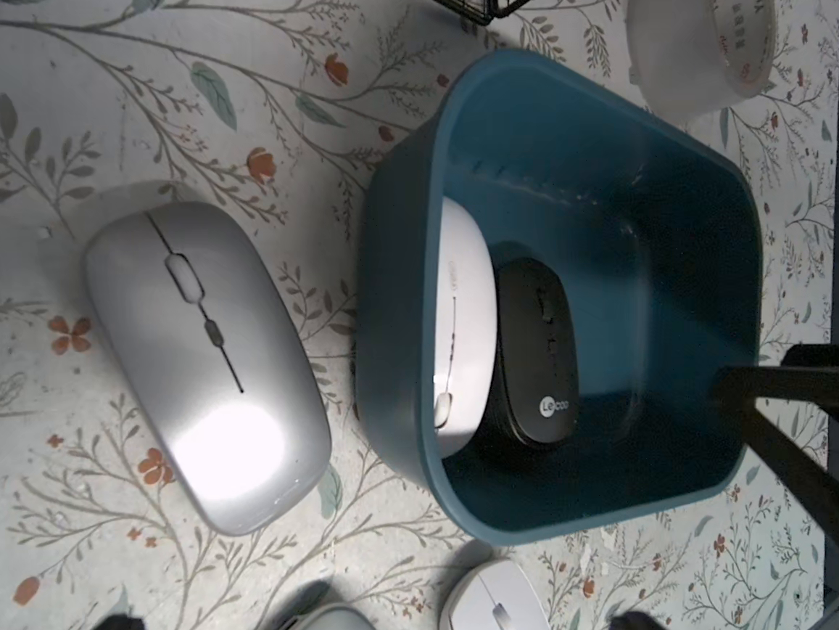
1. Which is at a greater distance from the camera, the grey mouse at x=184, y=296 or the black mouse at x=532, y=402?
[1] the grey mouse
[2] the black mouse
[2]
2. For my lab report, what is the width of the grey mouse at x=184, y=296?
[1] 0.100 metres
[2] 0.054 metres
[2]
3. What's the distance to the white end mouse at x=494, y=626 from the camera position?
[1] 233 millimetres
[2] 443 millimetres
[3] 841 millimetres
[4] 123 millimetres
[1]
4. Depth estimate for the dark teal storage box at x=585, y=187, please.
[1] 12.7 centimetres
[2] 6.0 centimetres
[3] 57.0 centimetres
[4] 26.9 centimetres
[4]
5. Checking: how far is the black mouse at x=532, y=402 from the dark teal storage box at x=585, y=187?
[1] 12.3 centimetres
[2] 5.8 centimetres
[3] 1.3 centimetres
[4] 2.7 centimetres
[1]
